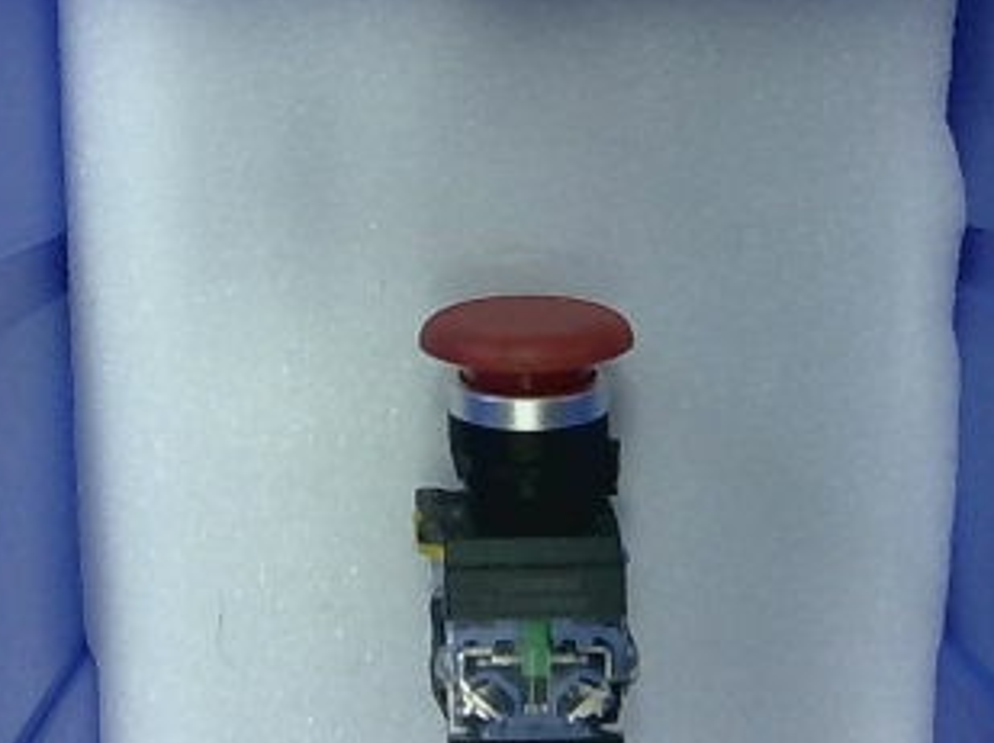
the red button len = 3.6 cm
direct distance the white foam located at column 323, row 155–the red button located at column 522, row 348 = 5.9 cm
